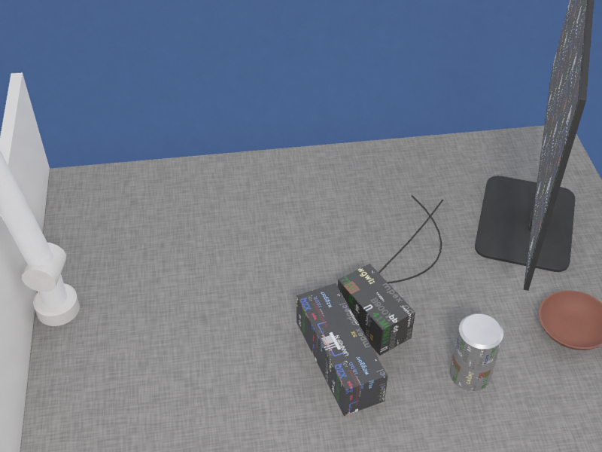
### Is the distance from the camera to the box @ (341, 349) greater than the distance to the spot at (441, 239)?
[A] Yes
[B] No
B

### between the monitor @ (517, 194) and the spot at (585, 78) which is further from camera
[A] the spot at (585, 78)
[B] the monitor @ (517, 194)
B

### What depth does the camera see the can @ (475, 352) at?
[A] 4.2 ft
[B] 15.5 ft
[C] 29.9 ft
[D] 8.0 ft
A

